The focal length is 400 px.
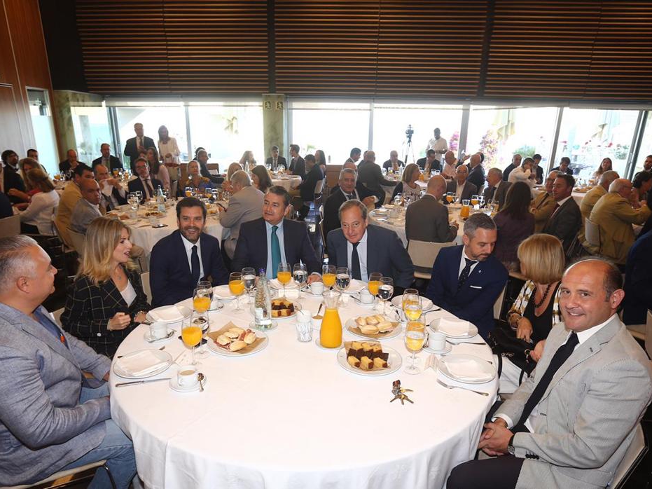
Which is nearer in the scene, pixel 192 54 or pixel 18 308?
pixel 18 308

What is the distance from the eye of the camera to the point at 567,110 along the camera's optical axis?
35.3 feet

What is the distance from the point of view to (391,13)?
10319 mm

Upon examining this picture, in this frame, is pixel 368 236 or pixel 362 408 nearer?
pixel 362 408

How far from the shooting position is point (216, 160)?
1229 cm

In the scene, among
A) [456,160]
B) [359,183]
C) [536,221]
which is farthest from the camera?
[456,160]

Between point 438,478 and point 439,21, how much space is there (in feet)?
37.0

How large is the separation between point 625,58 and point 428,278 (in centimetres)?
1008

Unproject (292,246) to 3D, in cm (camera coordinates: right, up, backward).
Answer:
(-32, -2, -373)

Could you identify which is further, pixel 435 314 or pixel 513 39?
pixel 513 39

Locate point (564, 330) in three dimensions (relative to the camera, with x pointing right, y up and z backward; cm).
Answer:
(122, -44, -206)

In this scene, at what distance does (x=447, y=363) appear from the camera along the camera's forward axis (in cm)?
199

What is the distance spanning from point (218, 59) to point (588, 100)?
9915 mm

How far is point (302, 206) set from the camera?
8551 mm

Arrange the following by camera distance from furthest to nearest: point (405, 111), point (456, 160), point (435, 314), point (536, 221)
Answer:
point (405, 111) → point (456, 160) → point (536, 221) → point (435, 314)

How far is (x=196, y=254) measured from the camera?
11.1 ft

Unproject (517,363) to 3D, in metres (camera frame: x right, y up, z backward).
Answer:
(1.23, -0.77, -2.58)

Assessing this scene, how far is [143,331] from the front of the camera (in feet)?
7.58

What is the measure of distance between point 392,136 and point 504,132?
3098 mm

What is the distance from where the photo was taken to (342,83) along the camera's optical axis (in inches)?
430

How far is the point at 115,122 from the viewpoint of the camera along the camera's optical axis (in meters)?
11.8

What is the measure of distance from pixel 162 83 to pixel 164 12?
1.76 m

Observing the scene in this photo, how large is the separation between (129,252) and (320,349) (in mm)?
1546
